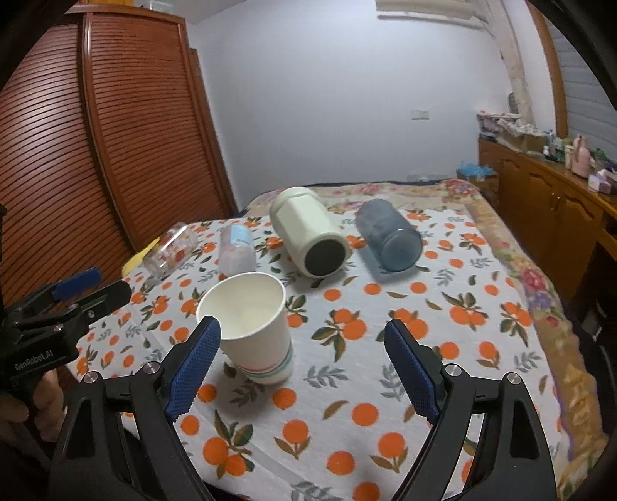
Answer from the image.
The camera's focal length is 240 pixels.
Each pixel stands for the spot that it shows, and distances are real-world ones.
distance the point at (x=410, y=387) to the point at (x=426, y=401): 1.5 centimeters
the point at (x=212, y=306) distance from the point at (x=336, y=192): 128.0 centimeters
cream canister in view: Y
